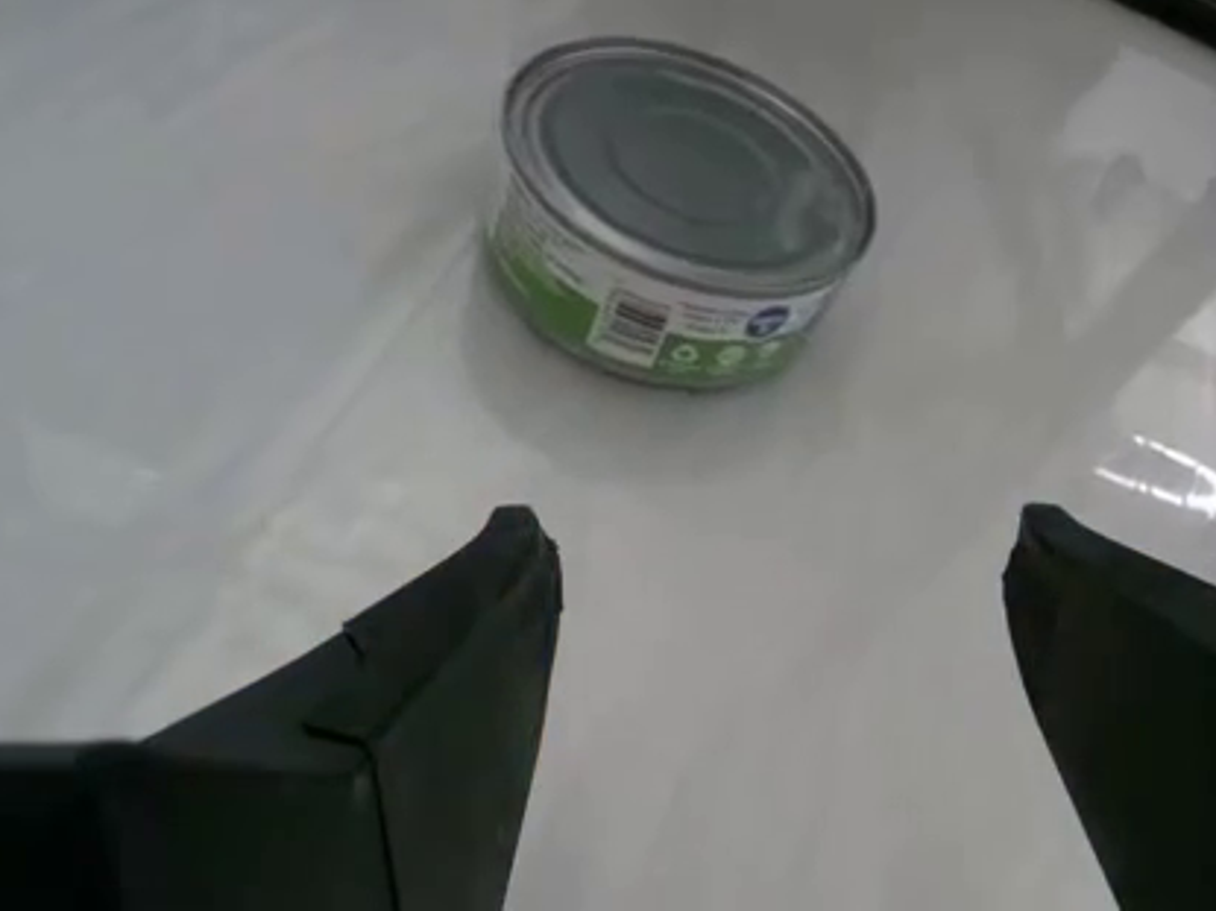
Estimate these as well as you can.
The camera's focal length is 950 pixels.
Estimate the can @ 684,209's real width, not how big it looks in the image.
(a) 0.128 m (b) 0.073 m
b
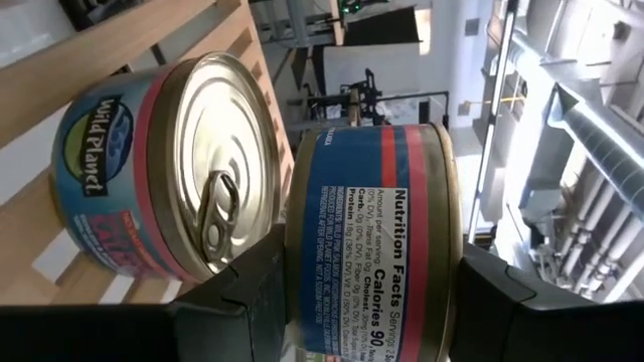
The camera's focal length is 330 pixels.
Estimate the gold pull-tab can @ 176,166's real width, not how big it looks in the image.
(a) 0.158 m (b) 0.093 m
b
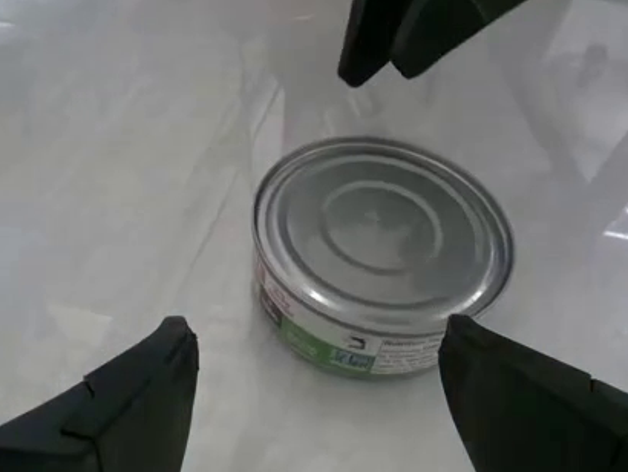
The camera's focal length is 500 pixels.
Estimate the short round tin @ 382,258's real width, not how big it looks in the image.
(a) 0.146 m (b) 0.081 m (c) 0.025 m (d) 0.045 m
b
